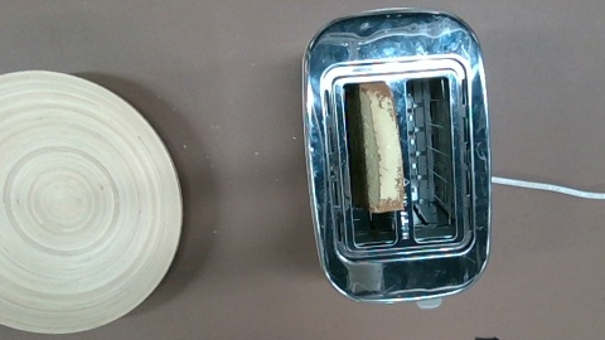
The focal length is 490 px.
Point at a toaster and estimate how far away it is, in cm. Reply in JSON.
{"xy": [398, 106], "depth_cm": 40.0}
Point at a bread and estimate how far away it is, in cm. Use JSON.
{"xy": [380, 161], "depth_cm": 36.3}
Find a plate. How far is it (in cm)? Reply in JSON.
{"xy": [59, 202], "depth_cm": 56.4}
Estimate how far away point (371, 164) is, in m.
0.376
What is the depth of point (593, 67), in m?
0.583
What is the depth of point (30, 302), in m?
0.580
